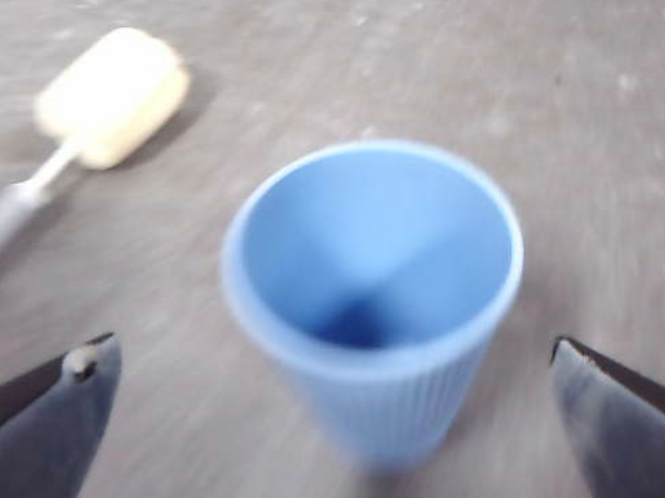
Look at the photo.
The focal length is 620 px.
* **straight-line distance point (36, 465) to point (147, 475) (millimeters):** 177
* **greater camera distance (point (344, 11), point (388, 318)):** point (344, 11)
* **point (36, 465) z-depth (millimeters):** 85
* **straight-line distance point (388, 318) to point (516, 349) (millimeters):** 66
